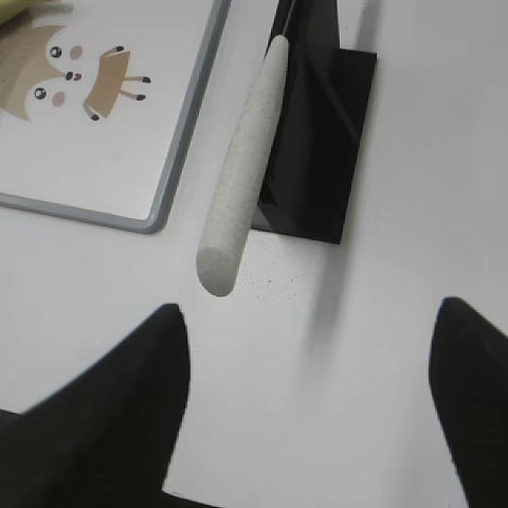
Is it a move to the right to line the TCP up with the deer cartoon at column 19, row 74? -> No
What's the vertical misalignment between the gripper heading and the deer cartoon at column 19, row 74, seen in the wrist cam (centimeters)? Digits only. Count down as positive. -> -1.5
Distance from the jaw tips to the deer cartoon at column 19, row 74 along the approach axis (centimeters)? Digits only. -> 35.2
